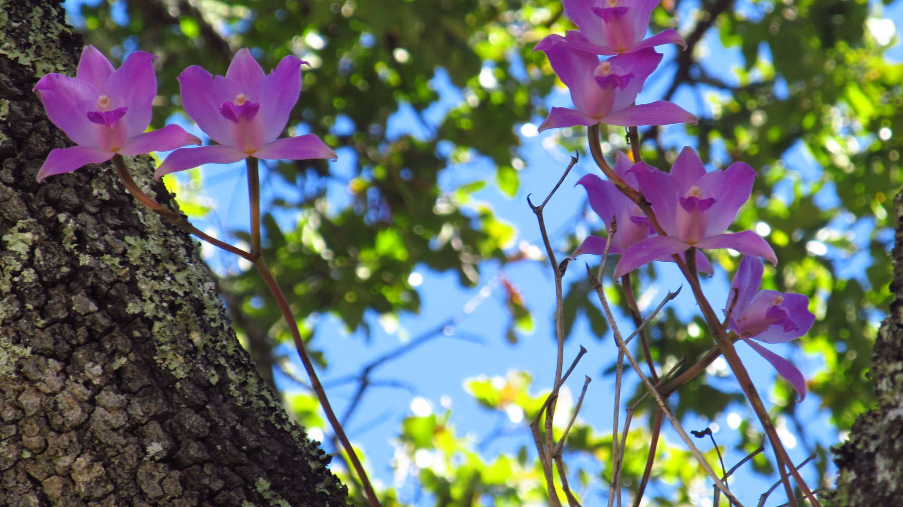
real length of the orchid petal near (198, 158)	0.9 inches
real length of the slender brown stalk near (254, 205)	1.0 inches
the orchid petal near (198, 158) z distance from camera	13.5 inches
